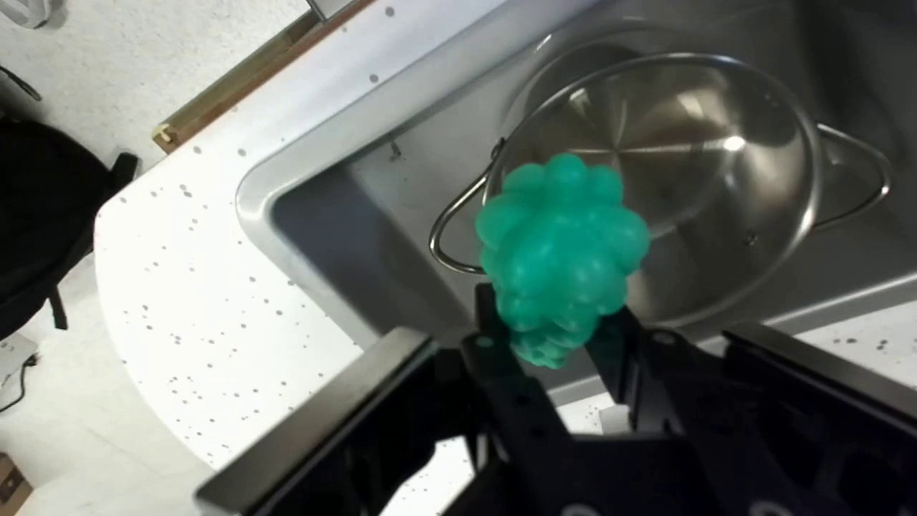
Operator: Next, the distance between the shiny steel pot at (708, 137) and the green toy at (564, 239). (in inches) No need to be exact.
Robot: Just about 5 inches.
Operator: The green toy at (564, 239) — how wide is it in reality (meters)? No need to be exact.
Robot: I'd estimate 0.04 meters.
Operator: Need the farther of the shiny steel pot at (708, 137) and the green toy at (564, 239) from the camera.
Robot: That would be the shiny steel pot.
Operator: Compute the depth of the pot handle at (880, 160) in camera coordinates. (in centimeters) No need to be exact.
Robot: Maybe 19 centimeters.
